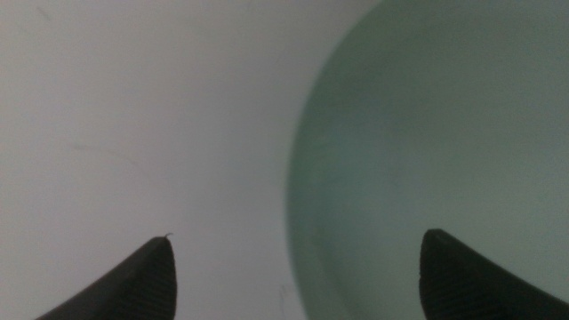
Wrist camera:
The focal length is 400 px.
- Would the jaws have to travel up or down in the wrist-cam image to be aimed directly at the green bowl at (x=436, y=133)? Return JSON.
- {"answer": "up"}
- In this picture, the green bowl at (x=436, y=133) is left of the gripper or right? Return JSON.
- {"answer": "right"}
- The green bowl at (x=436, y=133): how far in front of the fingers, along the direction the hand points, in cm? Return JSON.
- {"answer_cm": 5.6}
